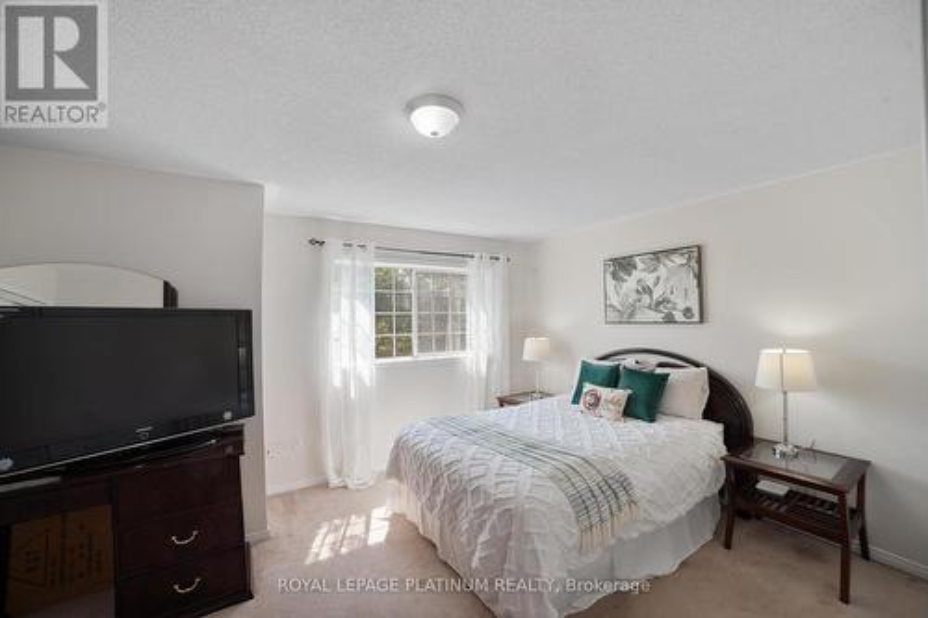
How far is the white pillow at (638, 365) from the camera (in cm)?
321.7
